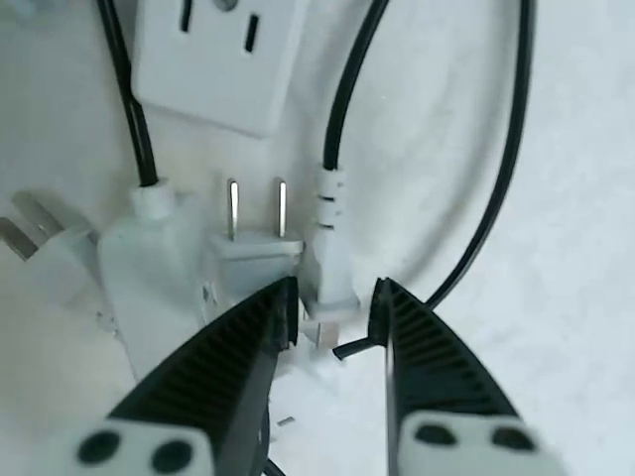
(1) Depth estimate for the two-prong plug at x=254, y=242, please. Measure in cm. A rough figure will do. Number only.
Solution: 12
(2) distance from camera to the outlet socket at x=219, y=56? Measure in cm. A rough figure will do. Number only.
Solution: 8
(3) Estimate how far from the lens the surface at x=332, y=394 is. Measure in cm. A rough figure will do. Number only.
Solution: 17
